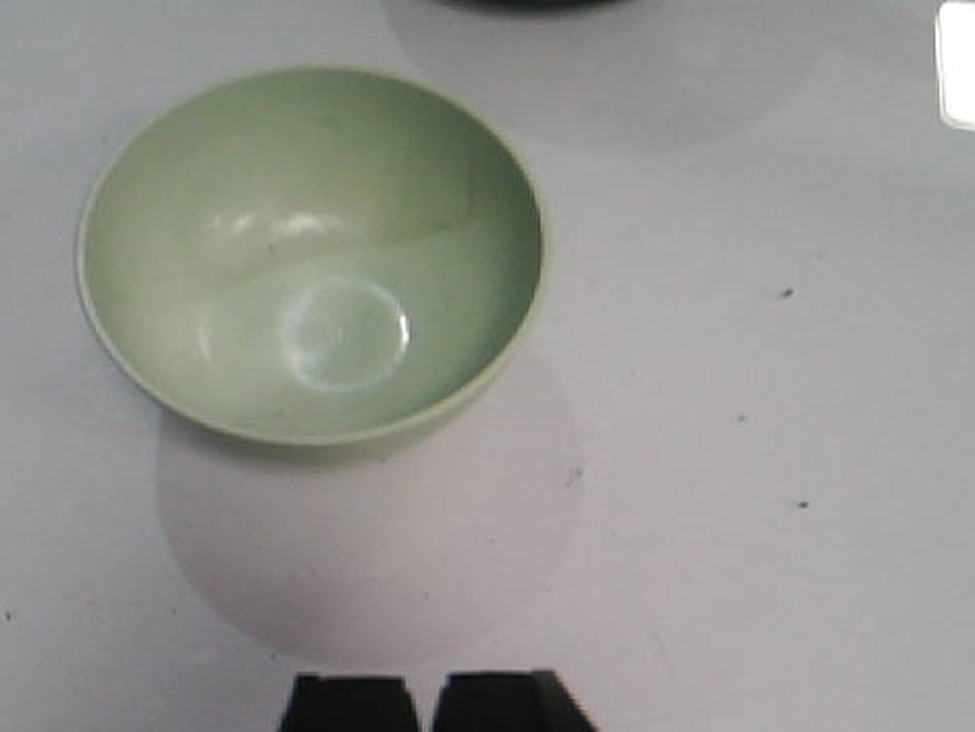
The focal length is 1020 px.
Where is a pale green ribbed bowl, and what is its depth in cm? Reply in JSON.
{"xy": [312, 244], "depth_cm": 37.1}
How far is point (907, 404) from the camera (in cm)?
34.5
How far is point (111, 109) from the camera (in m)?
0.394
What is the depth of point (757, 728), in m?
0.298
